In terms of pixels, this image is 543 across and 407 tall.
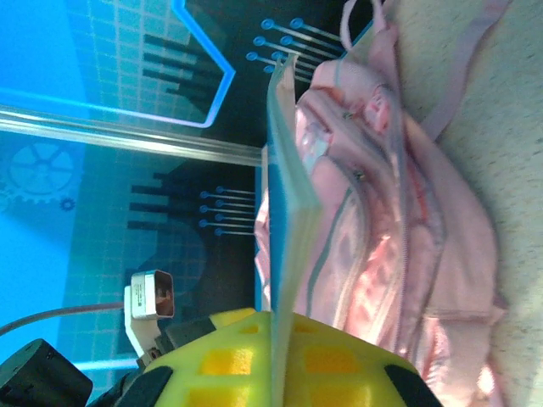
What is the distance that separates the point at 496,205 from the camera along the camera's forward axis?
27.2 centimetres

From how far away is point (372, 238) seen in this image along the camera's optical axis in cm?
29.3

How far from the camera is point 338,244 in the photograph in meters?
0.316

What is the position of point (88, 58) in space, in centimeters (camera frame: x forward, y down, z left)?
(56.6, -25.5, 31.7)

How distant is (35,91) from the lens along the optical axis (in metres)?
0.647

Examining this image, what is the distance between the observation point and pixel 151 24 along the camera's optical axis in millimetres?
497

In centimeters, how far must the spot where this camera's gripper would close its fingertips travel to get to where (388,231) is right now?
22.0

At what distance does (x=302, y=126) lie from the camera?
0.476 metres

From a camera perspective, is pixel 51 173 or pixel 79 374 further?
pixel 51 173

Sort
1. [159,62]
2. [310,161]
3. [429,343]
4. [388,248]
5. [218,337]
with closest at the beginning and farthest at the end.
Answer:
[218,337] → [429,343] → [388,248] → [310,161] → [159,62]

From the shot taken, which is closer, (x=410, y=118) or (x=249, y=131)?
(x=410, y=118)

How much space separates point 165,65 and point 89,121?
285 mm

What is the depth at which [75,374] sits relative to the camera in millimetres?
263

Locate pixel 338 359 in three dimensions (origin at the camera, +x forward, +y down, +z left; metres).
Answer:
(0.070, 0.032, -0.014)

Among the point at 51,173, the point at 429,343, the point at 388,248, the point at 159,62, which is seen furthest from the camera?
the point at 51,173

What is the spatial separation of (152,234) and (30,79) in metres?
0.381

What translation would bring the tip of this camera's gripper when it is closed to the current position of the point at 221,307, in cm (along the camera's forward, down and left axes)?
(69.1, 20.3, 12.4)

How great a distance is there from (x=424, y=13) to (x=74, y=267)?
29.77 inches

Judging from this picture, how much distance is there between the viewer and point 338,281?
31.5 cm

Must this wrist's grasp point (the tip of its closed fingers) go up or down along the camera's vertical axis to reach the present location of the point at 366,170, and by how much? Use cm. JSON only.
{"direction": "up", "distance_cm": 7.0}

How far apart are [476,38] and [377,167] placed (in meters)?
0.150

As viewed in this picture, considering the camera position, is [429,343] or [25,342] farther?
[25,342]

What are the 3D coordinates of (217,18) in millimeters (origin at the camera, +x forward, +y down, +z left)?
(485, -278, 81)

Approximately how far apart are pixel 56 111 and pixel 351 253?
72.8 centimetres

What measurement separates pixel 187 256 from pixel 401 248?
2.013ft

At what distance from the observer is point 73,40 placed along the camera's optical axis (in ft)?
1.725

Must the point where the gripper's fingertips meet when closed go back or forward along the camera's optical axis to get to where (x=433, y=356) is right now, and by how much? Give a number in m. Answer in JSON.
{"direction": "forward", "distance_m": 0.151}
